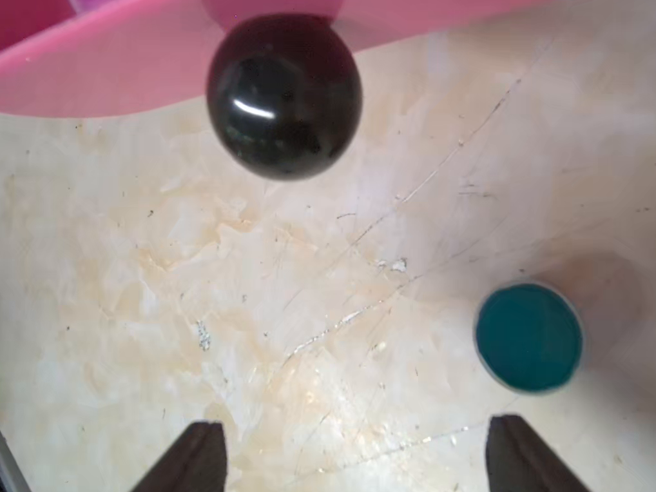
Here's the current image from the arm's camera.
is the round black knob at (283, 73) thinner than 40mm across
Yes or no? yes
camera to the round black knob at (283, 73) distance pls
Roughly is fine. 75mm
